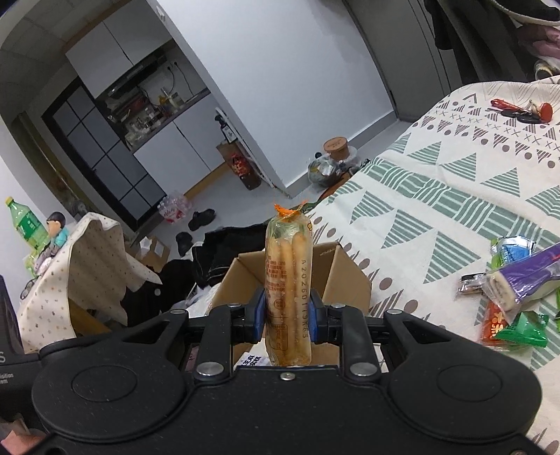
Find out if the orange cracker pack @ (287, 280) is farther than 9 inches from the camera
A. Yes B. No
B
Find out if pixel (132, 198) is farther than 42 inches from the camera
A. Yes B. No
A
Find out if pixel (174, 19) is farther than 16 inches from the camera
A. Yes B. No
A
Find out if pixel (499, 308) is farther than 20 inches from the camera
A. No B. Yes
A
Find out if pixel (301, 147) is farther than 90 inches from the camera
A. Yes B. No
B
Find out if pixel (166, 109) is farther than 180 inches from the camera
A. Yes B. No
B
